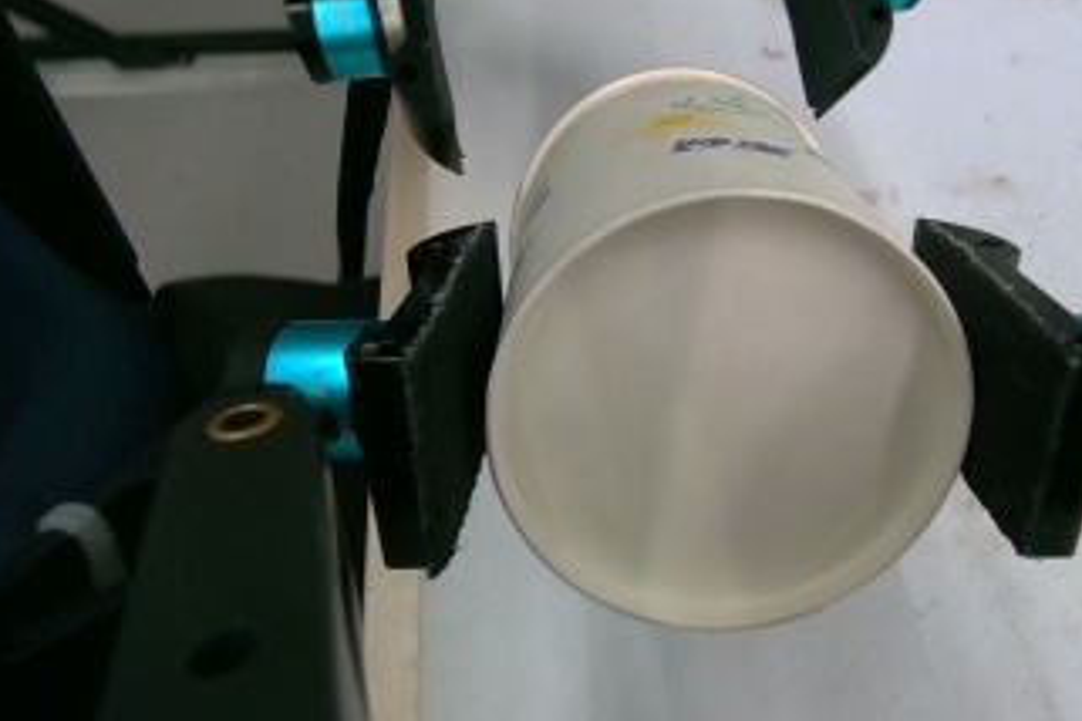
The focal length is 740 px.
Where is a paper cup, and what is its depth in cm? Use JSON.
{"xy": [729, 389], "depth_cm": 7.9}
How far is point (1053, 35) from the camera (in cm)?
33.3
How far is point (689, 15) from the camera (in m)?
0.34
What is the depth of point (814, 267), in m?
0.07
